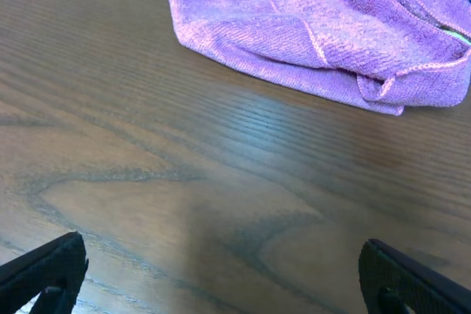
Is the purple cloth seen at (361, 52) beyond where the jaws end up after a 250 millimeters advance along their pointing direction?

No.

Determine the vertical component, in the gripper camera image, of the purple cloth's offset from the gripper's pointing line.

55 millimeters up.

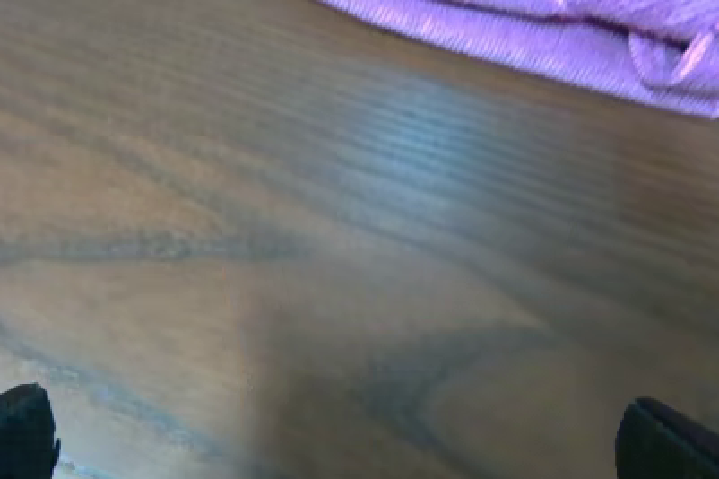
Is the purple microfibre cloth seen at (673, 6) beyond where the jaws end up after a 220 millimeters advance along their pointing direction?

No.

Determine the vertical component, in the gripper camera image, of the purple microfibre cloth's offset from the gripper's pointing line.

59 millimeters up.

